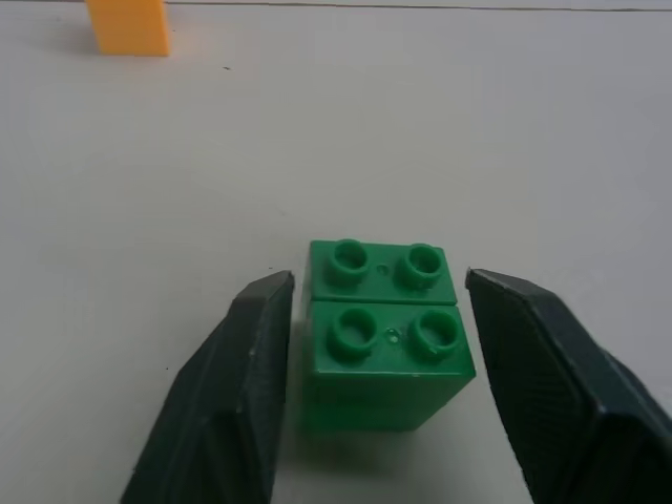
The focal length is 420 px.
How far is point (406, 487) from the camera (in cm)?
9.0
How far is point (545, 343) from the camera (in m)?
0.068
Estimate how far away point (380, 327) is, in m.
0.083
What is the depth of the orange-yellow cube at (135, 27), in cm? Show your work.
Actual size: about 3.2 cm
Opposite edges: (93, 27), (167, 27)
Apparent size = 167 - 93 = 74 px
Depth = focal length * actual size / apparent size = 420 * 3.2 / 74 = 18.2 cm
